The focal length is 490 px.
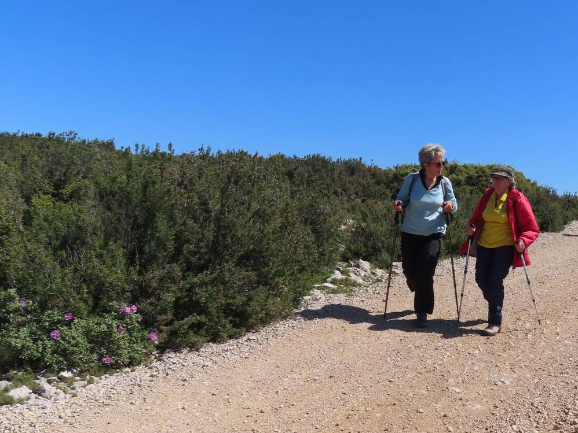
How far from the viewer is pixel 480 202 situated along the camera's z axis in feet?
20.3

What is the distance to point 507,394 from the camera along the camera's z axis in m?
4.13

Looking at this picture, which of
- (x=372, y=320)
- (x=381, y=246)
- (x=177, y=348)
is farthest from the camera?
(x=381, y=246)

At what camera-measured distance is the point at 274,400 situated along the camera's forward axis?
436 centimetres

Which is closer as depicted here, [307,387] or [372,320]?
[307,387]

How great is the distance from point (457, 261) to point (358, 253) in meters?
2.28

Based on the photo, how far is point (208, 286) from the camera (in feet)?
19.4

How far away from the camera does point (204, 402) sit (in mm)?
4399

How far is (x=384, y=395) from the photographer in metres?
4.32

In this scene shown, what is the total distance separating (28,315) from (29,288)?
323 millimetres

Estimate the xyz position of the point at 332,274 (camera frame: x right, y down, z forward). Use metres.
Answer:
(0.82, 1.10, 9.15)

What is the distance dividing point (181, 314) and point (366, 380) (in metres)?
2.42

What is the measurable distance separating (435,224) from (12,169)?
309 inches

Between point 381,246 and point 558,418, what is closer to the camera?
point 558,418

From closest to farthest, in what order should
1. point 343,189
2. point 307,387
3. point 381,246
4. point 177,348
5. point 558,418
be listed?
point 558,418 < point 307,387 < point 177,348 < point 381,246 < point 343,189

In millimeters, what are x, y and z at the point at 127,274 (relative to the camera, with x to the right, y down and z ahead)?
(-1890, 683, 5747)

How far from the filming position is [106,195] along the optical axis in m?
6.75

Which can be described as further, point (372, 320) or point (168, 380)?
point (372, 320)

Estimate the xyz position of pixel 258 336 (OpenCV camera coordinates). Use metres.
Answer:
(-0.38, 1.47, 6.00)

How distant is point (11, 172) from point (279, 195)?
5010 mm

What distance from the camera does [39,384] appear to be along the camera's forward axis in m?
4.67

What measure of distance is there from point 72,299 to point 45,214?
1.52 m

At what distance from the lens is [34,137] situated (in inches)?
718
